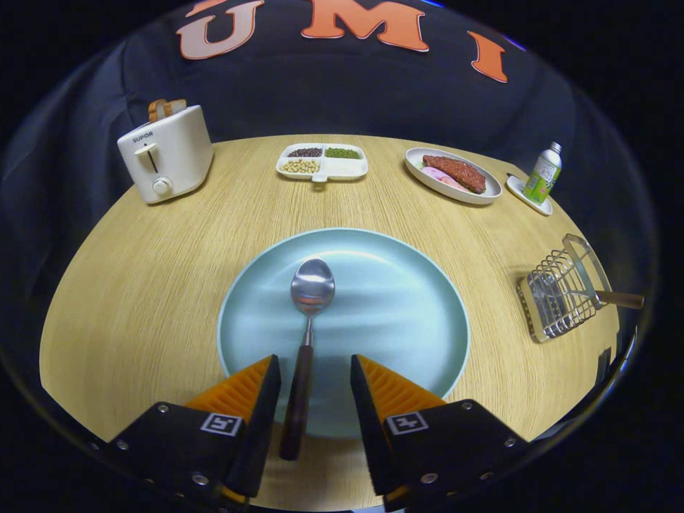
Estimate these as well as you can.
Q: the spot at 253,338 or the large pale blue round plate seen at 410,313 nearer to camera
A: The spot at 253,338
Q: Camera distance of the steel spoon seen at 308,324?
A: 0.19 metres
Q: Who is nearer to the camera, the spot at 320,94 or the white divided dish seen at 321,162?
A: The white divided dish seen at 321,162
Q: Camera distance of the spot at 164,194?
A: 0.30 metres
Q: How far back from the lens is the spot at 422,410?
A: 0.07 metres
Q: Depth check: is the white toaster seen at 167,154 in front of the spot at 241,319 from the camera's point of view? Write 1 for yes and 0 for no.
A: 0
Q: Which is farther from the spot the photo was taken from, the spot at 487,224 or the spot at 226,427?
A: The spot at 487,224
